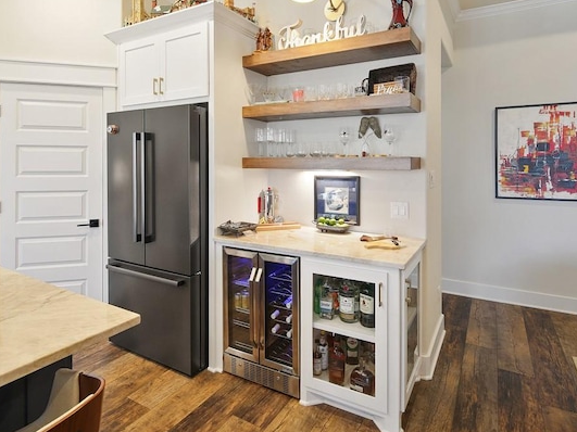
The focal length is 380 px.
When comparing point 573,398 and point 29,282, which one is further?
point 573,398

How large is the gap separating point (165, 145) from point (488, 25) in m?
3.51

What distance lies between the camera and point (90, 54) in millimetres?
3412

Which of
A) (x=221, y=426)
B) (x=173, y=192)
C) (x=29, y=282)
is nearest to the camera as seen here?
(x=29, y=282)

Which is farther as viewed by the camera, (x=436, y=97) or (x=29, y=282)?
(x=436, y=97)

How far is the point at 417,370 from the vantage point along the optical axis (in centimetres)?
251

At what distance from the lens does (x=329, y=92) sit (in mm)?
2720

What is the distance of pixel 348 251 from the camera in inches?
87.5

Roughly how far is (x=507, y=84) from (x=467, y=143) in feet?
2.25

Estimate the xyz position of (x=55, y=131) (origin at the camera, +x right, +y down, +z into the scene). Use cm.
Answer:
(-198, -72, 333)

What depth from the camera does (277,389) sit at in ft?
7.94

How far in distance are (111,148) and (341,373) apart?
2353mm

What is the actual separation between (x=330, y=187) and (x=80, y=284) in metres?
2.42

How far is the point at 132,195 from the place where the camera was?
2.83 m

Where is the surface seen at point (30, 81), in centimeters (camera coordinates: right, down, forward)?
(-213, -111, 323)

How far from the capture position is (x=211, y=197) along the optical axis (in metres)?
2.68

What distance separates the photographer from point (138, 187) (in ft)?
9.02

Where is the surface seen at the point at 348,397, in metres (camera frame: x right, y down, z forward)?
(0.34, 1.05, 2.15)

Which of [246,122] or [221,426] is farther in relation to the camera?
[246,122]

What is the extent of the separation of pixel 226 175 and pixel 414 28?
163 centimetres

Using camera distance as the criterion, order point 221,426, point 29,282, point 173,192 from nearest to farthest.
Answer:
point 29,282
point 221,426
point 173,192

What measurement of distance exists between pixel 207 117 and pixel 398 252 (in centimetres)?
158

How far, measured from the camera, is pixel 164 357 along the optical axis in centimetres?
274
